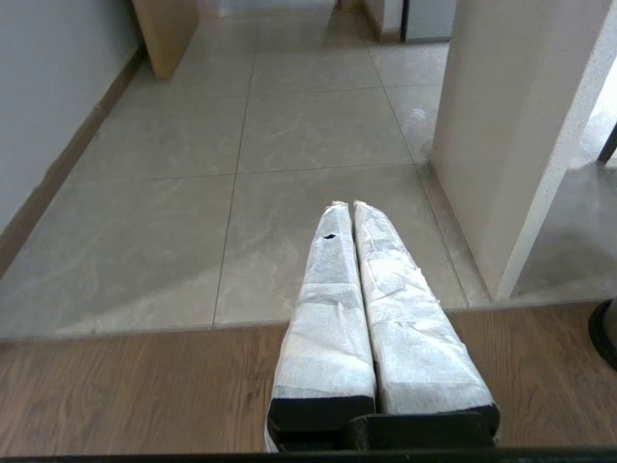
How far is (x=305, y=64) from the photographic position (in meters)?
2.157

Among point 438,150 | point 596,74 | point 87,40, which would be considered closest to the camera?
point 596,74

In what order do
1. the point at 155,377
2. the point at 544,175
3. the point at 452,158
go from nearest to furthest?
the point at 544,175
the point at 155,377
the point at 452,158

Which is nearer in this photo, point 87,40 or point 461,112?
point 461,112

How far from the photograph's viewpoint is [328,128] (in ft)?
5.457

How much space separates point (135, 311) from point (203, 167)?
0.628 meters

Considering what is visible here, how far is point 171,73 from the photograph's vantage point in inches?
83.08

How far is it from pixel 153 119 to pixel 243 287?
41.40 inches

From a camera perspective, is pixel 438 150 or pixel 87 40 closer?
pixel 438 150

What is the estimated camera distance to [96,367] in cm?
93.0

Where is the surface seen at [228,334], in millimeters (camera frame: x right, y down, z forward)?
(-187, 240, 979)

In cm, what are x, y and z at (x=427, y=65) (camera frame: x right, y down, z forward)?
(58.7, -81.4, 207.2)

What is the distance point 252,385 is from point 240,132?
1072mm

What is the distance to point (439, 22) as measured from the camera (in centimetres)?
223.9

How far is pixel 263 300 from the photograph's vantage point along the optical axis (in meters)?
1.045

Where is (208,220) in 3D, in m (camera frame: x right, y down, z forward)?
(-0.303, -0.033, 1.280)

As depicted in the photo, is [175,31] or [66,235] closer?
[66,235]

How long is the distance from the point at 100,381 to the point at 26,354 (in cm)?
21.2

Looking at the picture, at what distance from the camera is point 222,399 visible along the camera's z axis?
0.863 meters

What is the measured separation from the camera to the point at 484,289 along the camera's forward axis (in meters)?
1.041

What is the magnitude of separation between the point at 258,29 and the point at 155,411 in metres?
2.391

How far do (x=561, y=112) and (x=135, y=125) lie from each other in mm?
1571

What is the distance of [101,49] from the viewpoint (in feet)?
6.012
